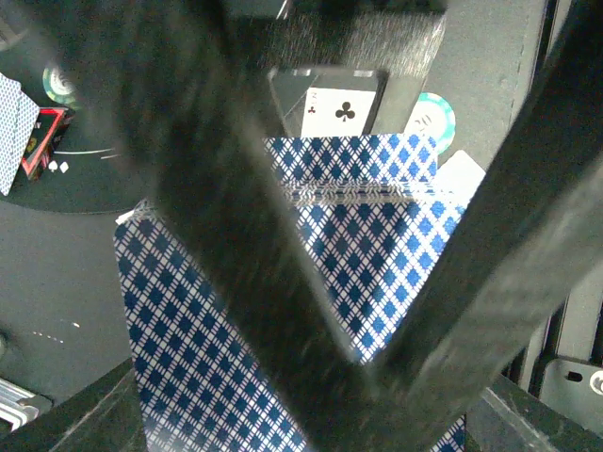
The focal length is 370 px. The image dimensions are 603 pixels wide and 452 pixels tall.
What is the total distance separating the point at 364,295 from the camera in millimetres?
68

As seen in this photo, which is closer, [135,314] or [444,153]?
[135,314]

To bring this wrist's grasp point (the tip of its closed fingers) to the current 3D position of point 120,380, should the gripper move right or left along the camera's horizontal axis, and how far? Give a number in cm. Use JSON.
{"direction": "left", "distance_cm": 3.5}

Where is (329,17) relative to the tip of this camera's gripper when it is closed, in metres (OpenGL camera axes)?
(0.007, 0.091, -0.005)

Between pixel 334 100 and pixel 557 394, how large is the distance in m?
0.26

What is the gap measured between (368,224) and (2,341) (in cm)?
38.1

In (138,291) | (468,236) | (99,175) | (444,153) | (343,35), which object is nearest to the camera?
(468,236)

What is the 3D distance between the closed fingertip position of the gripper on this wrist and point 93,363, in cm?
28.7

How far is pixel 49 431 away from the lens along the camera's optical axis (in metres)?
0.05

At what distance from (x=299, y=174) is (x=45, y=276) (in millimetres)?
323

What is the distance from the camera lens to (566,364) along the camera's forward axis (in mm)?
246

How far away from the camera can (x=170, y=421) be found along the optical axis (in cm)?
7.0

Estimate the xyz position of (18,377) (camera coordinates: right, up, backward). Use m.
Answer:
(-0.248, -0.130, -0.319)

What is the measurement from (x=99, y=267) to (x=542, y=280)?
331 mm

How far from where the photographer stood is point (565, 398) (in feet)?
0.80

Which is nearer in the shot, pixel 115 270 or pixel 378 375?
pixel 378 375

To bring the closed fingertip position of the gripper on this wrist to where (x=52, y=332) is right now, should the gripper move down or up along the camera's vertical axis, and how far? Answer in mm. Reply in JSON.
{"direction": "down", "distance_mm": 56}

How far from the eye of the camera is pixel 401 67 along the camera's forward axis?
0.346 feet

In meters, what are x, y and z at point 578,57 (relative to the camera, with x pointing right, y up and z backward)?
(0.025, 0.015, -0.033)

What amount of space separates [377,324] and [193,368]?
0.04 meters

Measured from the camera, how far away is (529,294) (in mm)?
39

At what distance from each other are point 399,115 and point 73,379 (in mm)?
341

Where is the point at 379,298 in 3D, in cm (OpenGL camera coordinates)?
(1.4, -1.3, -6.9)

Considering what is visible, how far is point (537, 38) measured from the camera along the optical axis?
0.827 feet

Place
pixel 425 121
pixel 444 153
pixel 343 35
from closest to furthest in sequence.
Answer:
pixel 343 35, pixel 425 121, pixel 444 153

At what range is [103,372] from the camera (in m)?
0.31
